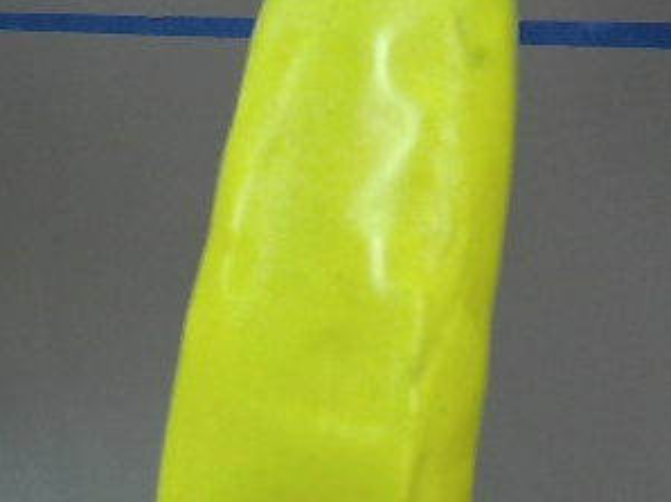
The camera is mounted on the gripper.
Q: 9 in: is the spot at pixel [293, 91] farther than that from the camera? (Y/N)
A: N
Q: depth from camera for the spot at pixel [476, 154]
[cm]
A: That's 13.0 cm.
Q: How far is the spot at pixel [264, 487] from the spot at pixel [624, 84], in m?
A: Somewhere around 0.347 m.
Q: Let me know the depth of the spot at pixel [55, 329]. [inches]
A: Its depth is about 23.2 in.
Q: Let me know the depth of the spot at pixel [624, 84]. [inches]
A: Maybe 17.1 in.
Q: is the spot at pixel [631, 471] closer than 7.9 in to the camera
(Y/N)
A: N
